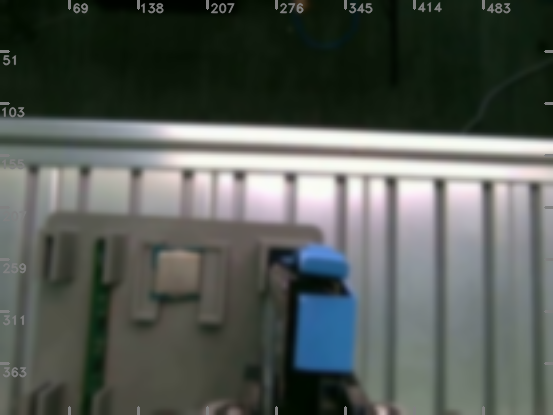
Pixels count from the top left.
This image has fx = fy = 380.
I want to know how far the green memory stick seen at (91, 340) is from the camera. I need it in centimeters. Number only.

24.3

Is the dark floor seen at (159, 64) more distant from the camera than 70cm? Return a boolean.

true

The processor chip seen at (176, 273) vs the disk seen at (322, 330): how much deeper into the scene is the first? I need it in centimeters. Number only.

13.9

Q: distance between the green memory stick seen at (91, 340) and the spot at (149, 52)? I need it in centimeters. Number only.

108.2

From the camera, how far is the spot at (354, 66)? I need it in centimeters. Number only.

116.3

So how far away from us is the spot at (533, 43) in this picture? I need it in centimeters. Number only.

121.0

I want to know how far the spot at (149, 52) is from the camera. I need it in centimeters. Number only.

113.8

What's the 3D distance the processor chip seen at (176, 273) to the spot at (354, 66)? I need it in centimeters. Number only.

106.3

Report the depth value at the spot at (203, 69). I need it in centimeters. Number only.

113.9

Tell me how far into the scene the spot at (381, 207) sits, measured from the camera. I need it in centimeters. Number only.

29.5

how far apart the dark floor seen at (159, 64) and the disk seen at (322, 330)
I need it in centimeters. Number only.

117.2

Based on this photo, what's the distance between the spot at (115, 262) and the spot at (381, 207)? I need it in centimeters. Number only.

20.1

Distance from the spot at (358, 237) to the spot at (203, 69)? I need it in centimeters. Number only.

99.4

